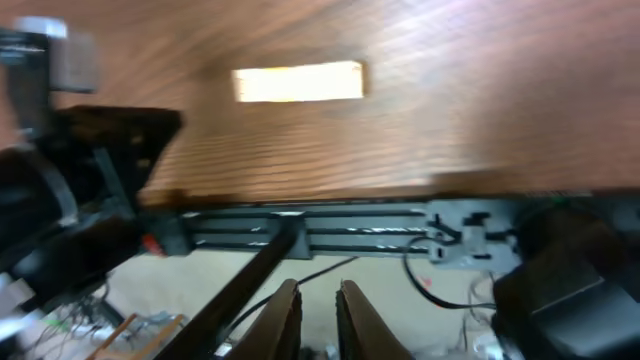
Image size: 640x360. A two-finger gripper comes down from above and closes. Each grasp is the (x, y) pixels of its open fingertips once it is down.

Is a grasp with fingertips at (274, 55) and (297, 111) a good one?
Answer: Yes

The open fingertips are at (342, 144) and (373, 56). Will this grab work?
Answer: No

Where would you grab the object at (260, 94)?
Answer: [[302, 55], [307, 108]]

